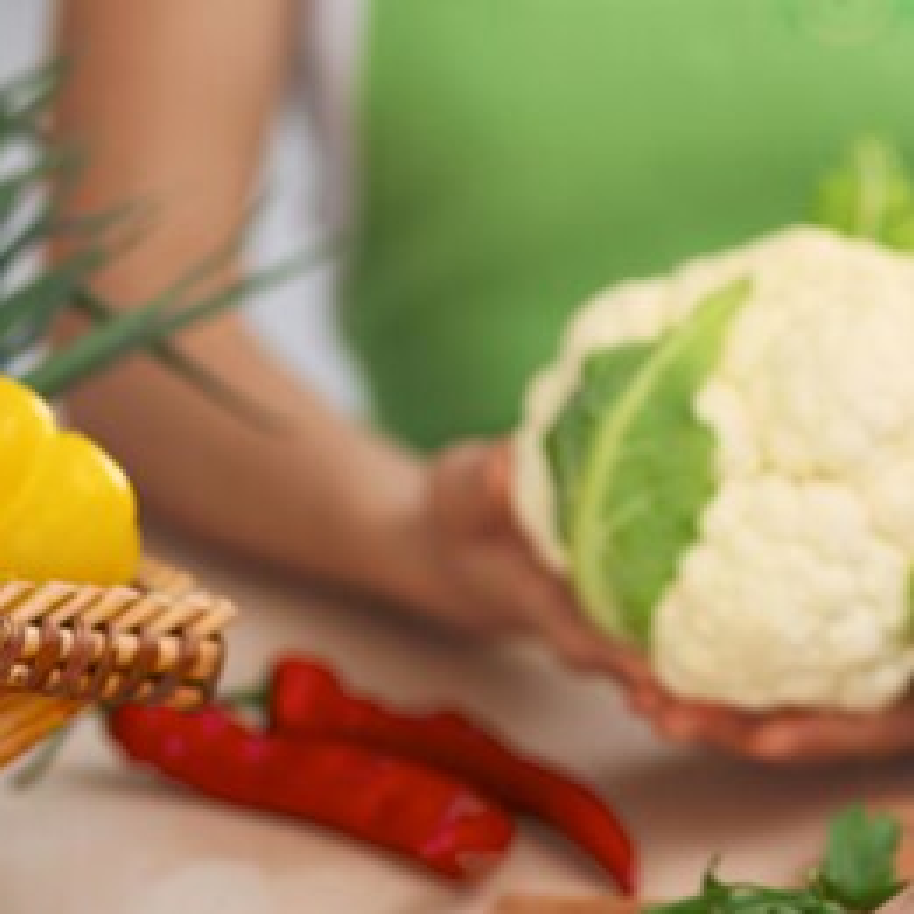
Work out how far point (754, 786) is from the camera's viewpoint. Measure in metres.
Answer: It's about 1.50 m away.
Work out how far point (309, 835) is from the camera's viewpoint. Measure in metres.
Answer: It's about 1.43 m away.
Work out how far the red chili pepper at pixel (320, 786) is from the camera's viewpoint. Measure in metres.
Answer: It's about 1.44 m away.
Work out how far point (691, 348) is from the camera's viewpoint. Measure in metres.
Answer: It's about 1.40 m away.
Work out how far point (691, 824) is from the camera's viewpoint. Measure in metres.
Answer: It's about 1.46 m away.
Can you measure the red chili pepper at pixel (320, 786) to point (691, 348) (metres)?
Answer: Around 0.20 m, point to point.
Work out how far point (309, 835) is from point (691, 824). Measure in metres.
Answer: Roughly 0.13 m in a straight line.
